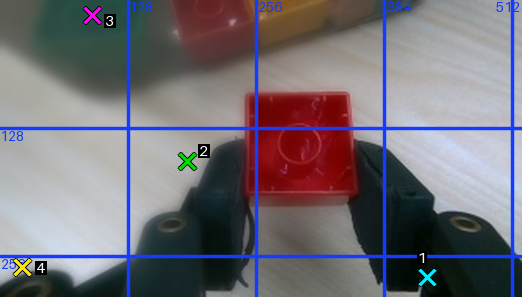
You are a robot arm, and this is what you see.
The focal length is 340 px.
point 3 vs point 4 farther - Point 4
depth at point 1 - 2.8 inches
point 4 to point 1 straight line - 5.9 inches
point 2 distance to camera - 6.0 inches
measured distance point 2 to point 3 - 2.6 inches
